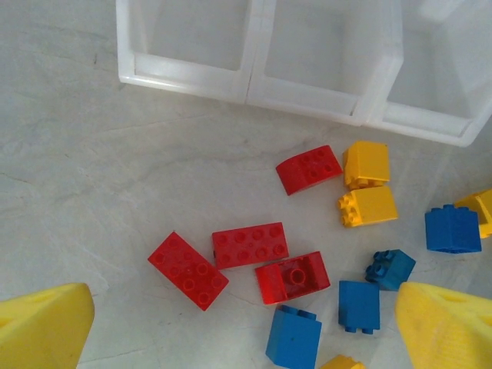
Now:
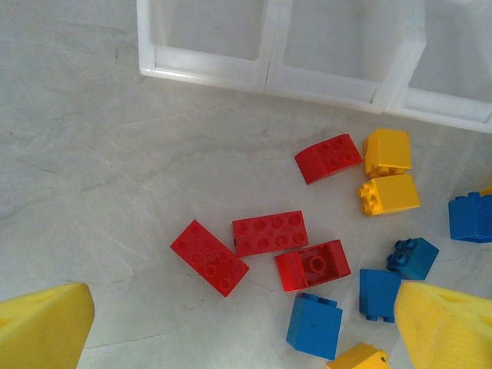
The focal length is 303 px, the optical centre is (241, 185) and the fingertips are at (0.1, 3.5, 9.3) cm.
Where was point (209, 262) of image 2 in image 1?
[188, 275]
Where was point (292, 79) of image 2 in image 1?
[274, 90]
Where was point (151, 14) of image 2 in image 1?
[131, 22]
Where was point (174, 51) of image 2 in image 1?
[155, 59]
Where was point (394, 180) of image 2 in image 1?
[373, 192]
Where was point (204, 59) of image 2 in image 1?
[186, 68]
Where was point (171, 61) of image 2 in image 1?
[152, 69]
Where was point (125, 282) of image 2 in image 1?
[100, 296]
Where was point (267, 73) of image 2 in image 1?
[248, 83]
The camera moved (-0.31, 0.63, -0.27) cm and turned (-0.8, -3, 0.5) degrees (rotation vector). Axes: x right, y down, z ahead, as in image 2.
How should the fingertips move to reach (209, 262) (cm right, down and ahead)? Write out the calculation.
In image 1: (188, 275)
Lens distortion: small
With the camera's turn undone = (188, 275) rotated by (0.8, 3, -0.5) degrees = (205, 270)
Disparity in y = 270 - 262 = 8 px, too small to triangulate
Depth ≈ 25.2 cm
Right of the camera = (x - centre x) * depth / focal length = (209 - 241) * 25.2 / 303 = -2.7 cm
Down from the camera = (y - centre y) * depth / focal length = (262 - 185) * 25.2 / 303 = 6.4 cm
From the fingertips = (right, down, depth) - fingertips = (-2.7, 6.4, 25.2) - (0.1, 3.5, 9.3) = (-2.8, 2.9, 15.9) cm
Between the fingers? no
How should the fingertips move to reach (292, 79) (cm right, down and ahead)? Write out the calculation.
In image 1: (274, 90)
Lens distortion: small
With the camera's turn undone = (274, 90) rotated by (0.8, 3, -0.5) degrees = (289, 84)
Disparity in y = 84 - 79 = 5 px, too small to triangulate
Depth ≈ 28.5 cm
Right of the camera = (x - centre x) * depth / focal length = (292 - 241) * 28.5 / 303 = 4.8 cm
Down from the camera = (y - centre y) * depth / focal length = (79 - 185) * 28.5 / 303 = -10.0 cm
From the fingertips = (right, down, depth) - fingertips = (4.8, -10.0, 28.5) - (0.1, 3.5, 9.3) = (4.7, -13.5, 19.2) cm
Between the fingers? no
